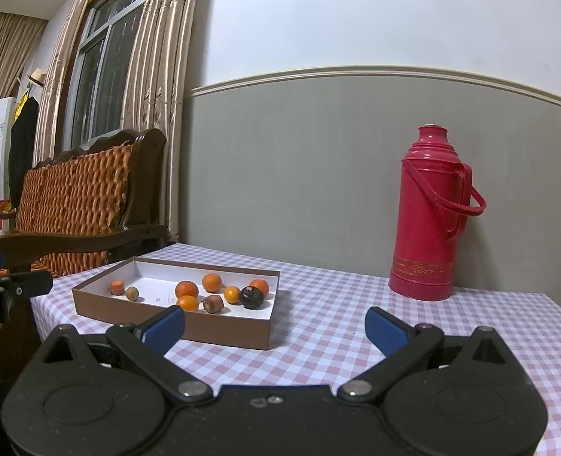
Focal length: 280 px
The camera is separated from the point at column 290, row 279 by 63.2 centimeters.
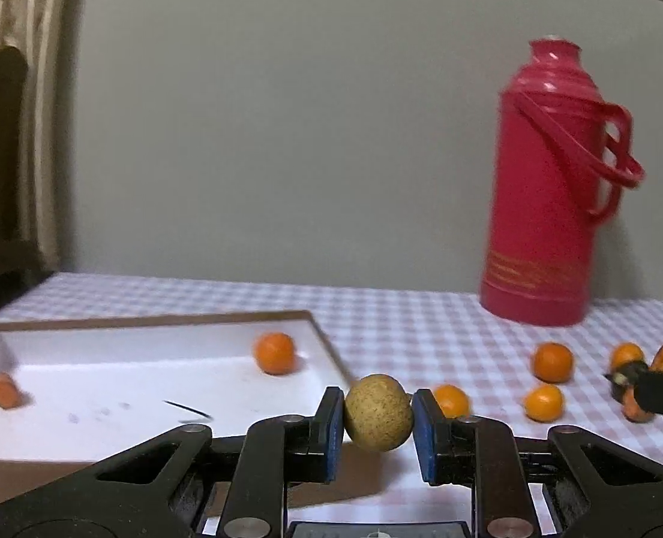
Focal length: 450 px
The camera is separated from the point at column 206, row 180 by 67.3 centimeters.
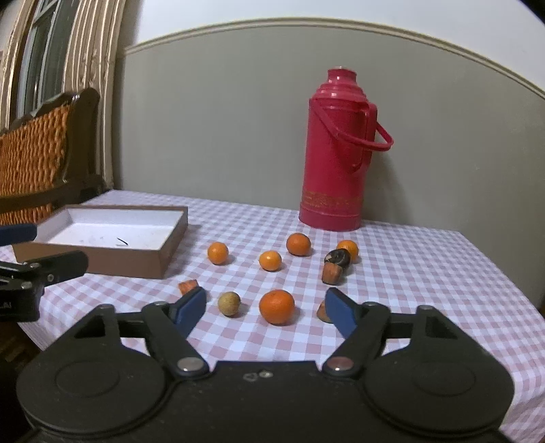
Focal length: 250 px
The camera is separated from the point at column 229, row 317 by 27.3 centimeters.
